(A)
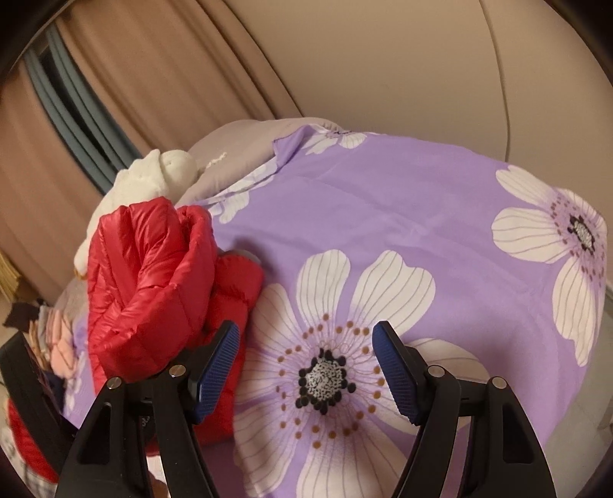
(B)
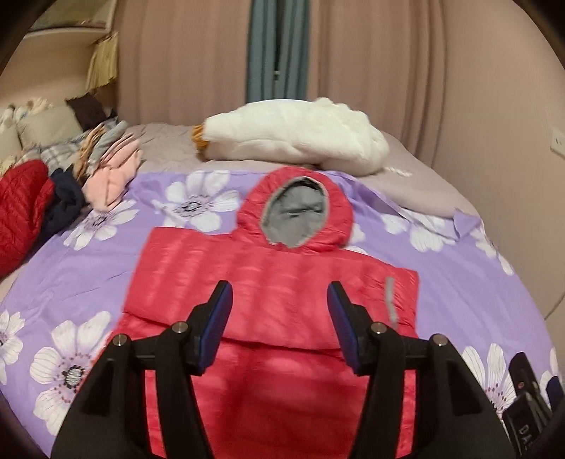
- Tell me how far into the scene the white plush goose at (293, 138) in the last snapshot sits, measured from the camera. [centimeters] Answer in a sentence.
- The camera is separated from the white plush goose at (293, 138) in the last snapshot by 52.2 cm.
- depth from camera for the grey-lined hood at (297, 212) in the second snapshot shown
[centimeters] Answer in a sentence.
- The grey-lined hood at (297, 212) in the second snapshot shown is at a depth of 45.8 cm.
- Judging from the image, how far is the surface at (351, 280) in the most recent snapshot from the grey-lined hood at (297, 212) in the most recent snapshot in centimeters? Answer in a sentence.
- The estimated distance from the grey-lined hood at (297, 212) in the most recent snapshot to the surface at (351, 280) in the most recent snapshot is 24.8 cm.
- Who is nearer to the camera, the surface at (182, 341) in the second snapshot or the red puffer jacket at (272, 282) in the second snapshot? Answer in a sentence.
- Checking the surface at (182, 341) in the second snapshot against the red puffer jacket at (272, 282) in the second snapshot, the one with less depth is the surface at (182, 341) in the second snapshot.
